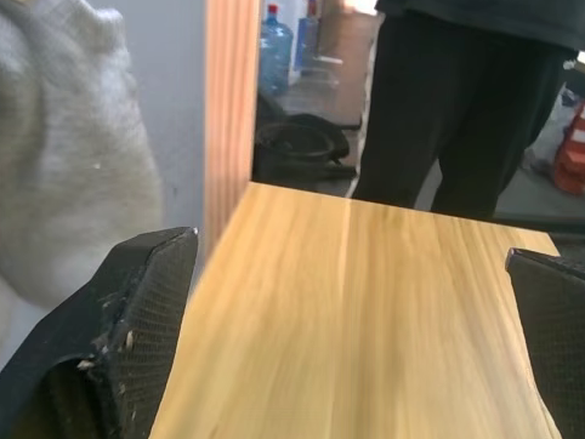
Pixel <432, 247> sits 461mm from the camera.
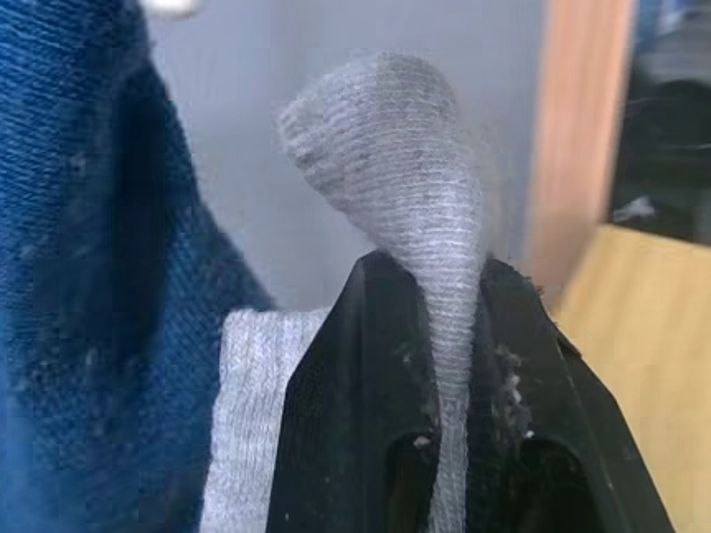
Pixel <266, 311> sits 104mm from the camera.
